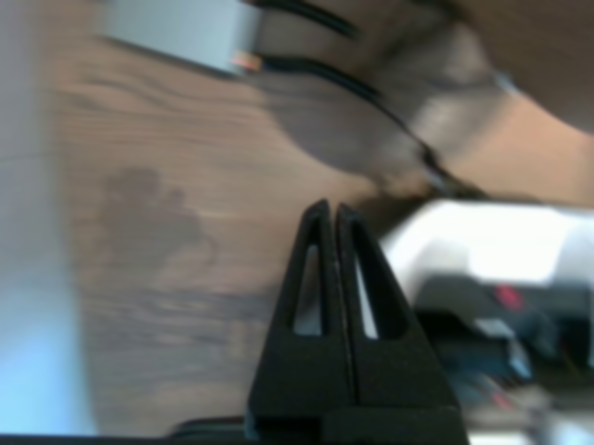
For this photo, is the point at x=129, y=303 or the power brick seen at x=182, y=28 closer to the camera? The power brick seen at x=182, y=28.
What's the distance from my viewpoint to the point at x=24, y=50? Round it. 61 cm.
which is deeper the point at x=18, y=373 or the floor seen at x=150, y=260 The floor seen at x=150, y=260.
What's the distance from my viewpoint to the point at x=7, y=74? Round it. 56 cm.
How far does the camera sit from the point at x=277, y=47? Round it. 70 cm.
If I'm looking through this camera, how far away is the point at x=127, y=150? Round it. 71 cm.
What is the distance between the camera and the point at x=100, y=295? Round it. 78 cm.
